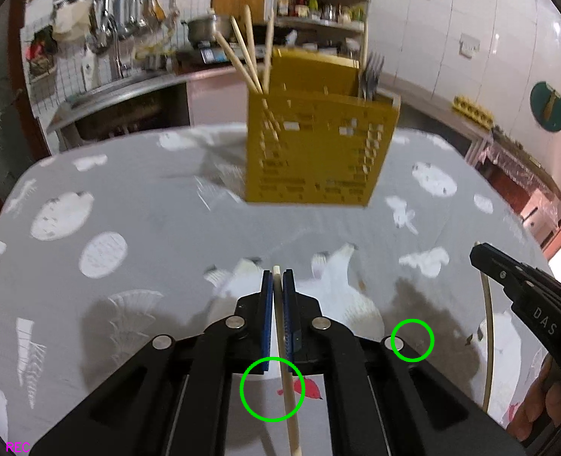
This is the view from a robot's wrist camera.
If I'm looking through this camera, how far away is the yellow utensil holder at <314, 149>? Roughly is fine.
The z-distance from the camera to the yellow utensil holder at <314, 149> is 0.22 m.
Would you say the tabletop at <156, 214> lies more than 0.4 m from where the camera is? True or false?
False
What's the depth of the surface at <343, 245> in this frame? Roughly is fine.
Relative to the camera, the surface at <343, 245> sits at a depth of 0.23 m.
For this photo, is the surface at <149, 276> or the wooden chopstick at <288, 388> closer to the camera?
Depth-wise, of the surface at <149, 276> and the wooden chopstick at <288, 388>, the nearer is the wooden chopstick at <288, 388>.
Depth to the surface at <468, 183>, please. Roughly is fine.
Along the camera's viewing axis, the surface at <468, 183> is 0.36 m out.
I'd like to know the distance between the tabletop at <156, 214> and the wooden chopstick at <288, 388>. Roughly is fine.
The straight-line distance between the tabletop at <156, 214> and the wooden chopstick at <288, 388> is 0.22 m.
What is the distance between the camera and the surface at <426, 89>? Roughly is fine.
The distance between the lens and the surface at <426, 89> is 1.22 m.
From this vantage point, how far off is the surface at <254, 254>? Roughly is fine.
From the viewpoint of this photo, the surface at <254, 254> is 0.22 m away.
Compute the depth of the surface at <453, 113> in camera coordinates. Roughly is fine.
The surface at <453, 113> lies at roughly 0.85 m from the camera.
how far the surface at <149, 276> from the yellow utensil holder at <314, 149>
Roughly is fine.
The direct distance between the surface at <149, 276> and the yellow utensil holder at <314, 149> works out to 0.20 m.
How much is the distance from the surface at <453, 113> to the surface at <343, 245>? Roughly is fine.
Going straight from the surface at <453, 113> to the surface at <343, 245> covers 1.19 m.
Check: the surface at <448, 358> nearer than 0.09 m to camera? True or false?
False
